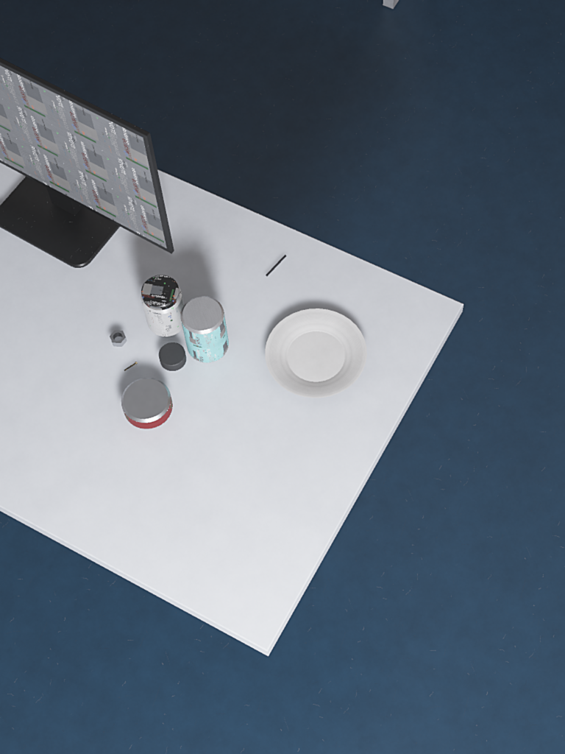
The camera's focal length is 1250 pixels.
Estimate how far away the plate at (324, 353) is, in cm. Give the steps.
True size ≈ 17.6 cm
Edge pixels: (265, 353), (366, 353)
Apparent size = 366 − 265 = 101 px
Depth = focal length × true size ÷ apparent size = 1250 × 17.6 ÷ 101 = 217.8 cm
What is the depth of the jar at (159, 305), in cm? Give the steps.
True size ≈ 6.9 cm
Edge pixels: (143, 310), (183, 300)
Apparent size = √((183 − 143)² + (310 − 300)²) = 41 px
Depth = focal length × true size ÷ apparent size = 1250 × 6.9 ÷ 41 = 210.4 cm
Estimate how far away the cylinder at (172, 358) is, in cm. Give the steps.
True size ≈ 5.2 cm
Edge pixels: (169, 342), (175, 370)
Apparent size = √((175 − 169)² + (370 − 342)²) = 29 px
Depth = focal length × true size ÷ apparent size = 1250 × 5.2 ÷ 29 = 224.1 cm
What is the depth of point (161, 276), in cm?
215.4
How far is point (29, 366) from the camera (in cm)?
220.1
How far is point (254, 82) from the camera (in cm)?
368.9
